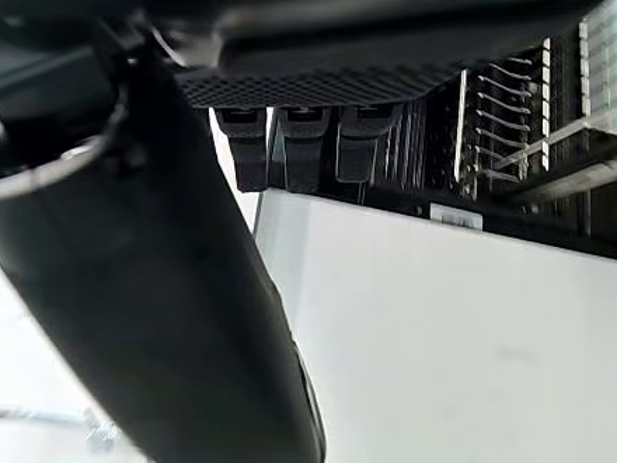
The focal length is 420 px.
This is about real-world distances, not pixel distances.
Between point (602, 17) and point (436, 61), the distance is 680 millimeters.
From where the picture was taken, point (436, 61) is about 63 millimeters away.
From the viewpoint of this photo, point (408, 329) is 413 millimeters away.
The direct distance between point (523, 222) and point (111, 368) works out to 496 millimeters.
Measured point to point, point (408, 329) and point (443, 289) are 56 millimeters apart.
